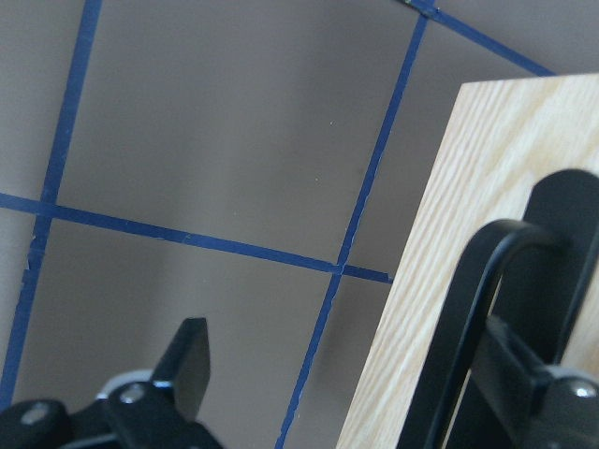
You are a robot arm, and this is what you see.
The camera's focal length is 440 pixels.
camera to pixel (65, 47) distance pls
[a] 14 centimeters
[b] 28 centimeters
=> [b] 28 centimeters
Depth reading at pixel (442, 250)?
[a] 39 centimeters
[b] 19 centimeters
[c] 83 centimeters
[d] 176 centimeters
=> [b] 19 centimeters
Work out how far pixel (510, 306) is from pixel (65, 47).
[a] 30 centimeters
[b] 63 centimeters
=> [a] 30 centimeters
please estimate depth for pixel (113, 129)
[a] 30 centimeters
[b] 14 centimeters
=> [a] 30 centimeters
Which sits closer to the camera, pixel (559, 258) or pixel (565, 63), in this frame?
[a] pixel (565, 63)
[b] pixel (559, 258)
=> [b] pixel (559, 258)
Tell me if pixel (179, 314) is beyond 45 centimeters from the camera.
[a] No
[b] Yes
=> [a] No
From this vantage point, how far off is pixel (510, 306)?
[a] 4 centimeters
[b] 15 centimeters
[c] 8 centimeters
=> [b] 15 centimeters
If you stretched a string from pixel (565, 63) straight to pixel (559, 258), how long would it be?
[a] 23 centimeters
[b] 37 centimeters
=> [b] 37 centimeters
